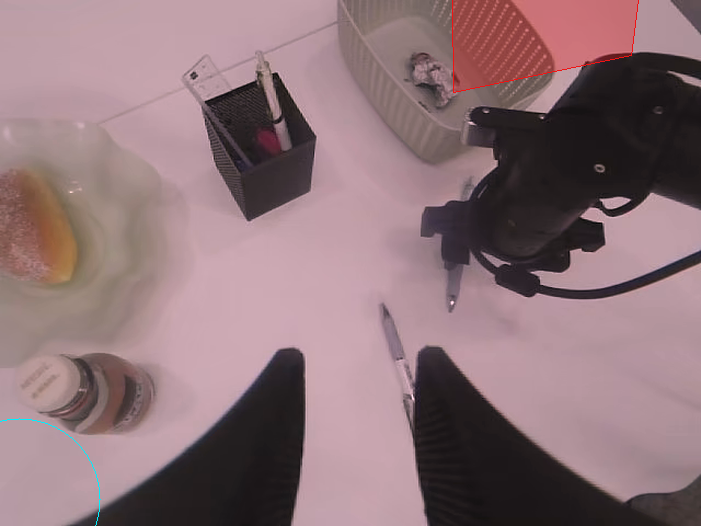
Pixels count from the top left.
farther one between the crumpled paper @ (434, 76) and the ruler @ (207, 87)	crumpled paper
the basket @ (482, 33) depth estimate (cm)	58.7
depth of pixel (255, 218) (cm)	53.4
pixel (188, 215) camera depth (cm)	52.8
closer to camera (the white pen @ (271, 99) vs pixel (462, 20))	white pen @ (271, 99)
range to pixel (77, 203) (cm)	51.1
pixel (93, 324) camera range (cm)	47.3
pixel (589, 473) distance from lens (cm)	49.3
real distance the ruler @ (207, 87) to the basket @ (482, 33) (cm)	31.5
